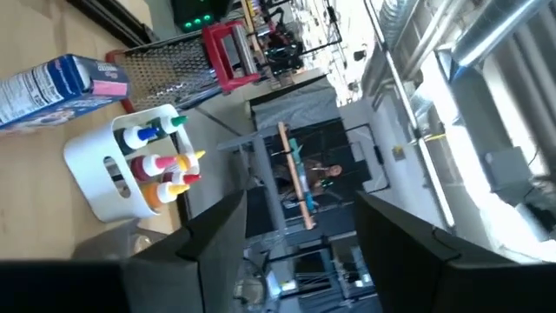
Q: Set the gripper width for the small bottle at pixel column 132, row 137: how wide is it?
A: Approx. 26 mm
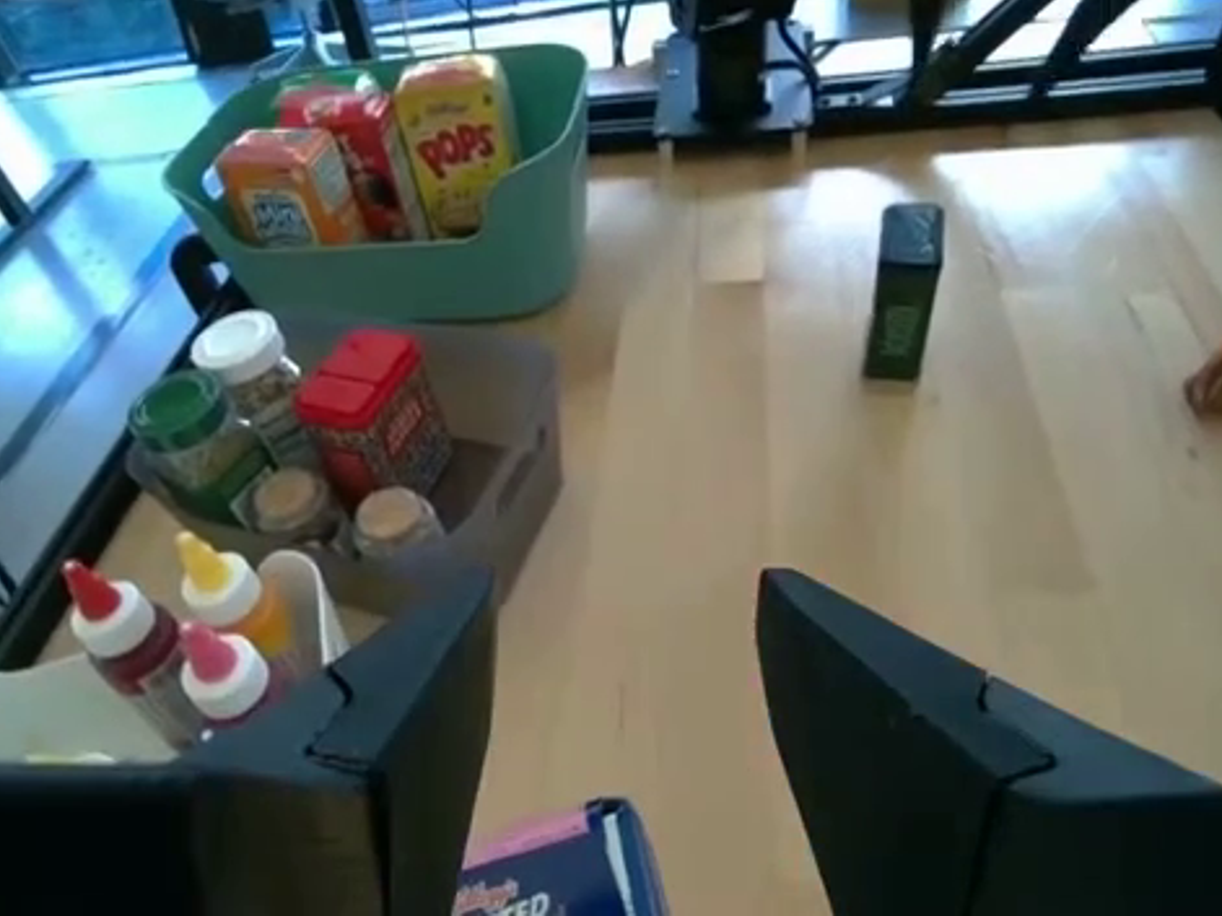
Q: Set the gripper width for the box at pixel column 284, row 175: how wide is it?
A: Approx. 82 mm
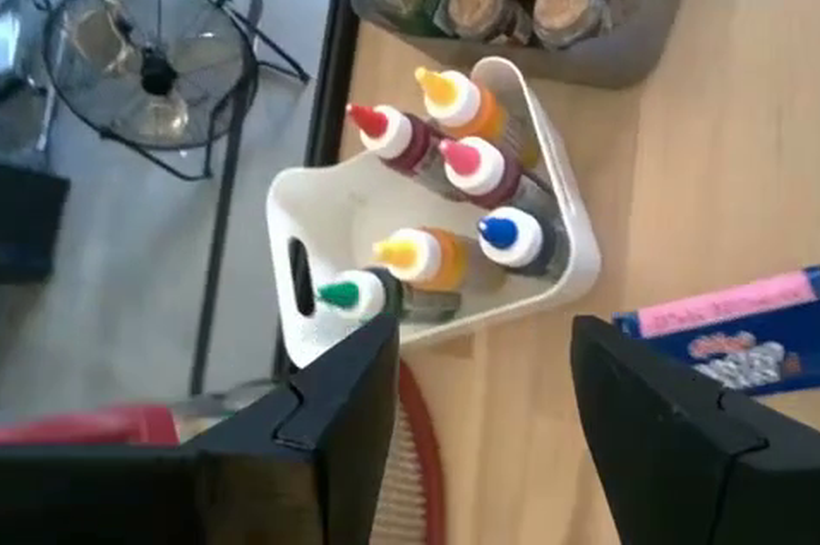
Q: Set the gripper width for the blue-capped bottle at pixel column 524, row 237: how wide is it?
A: Approx. 30 mm
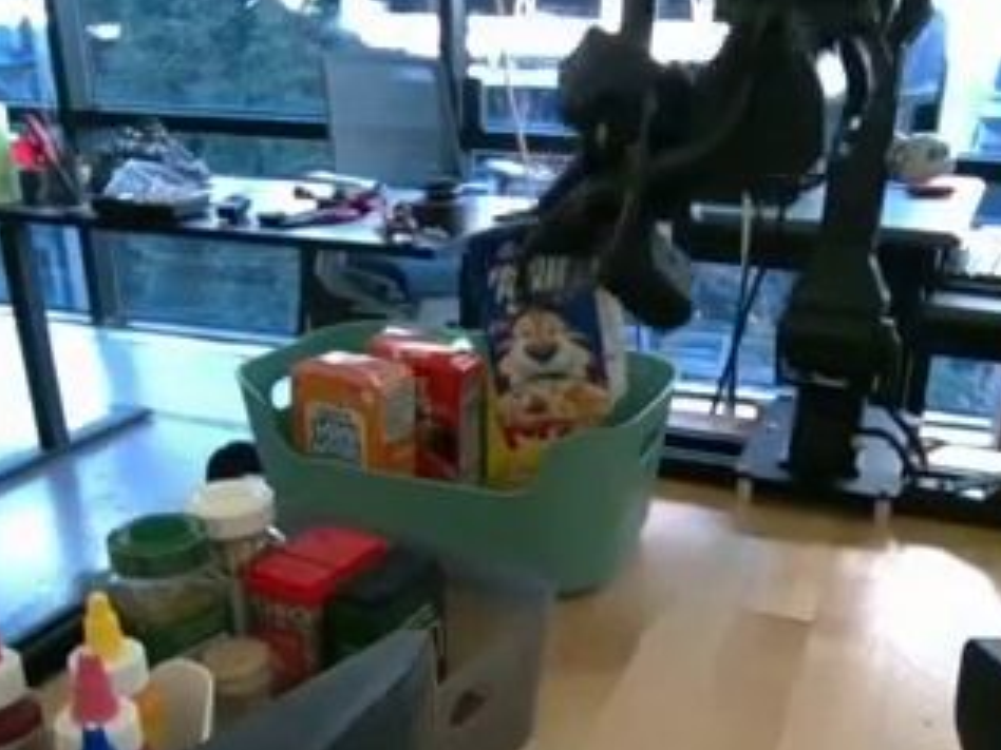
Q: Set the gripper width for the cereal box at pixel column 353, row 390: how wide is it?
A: Approx. 79 mm
